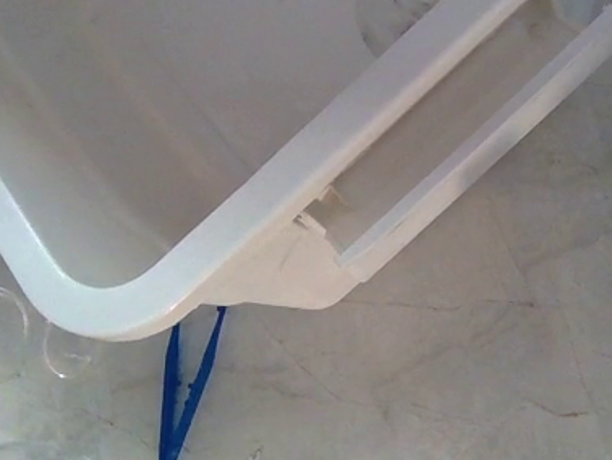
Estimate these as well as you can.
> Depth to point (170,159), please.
roughly 14.8 inches
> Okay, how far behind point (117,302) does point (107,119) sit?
roughly 7.3 inches
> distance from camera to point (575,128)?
roughly 12.1 inches
